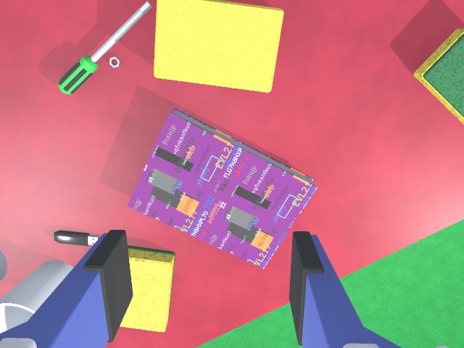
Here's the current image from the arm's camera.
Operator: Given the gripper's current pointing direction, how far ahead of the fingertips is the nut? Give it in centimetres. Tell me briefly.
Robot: I'd say 26.5 centimetres.
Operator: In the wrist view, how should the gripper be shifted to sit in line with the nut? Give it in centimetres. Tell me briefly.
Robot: 11.9 centimetres to the left and 5.9 centimetres up.
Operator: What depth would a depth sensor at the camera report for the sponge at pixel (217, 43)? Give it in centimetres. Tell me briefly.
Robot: Close to 30.9 centimetres.
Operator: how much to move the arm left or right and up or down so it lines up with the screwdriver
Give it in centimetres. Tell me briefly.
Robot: Go 13.7 centimetres to the left and 5.9 centimetres up.
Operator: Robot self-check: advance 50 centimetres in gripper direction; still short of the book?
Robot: no
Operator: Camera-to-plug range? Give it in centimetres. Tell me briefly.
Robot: 41.8 centimetres, roughly.
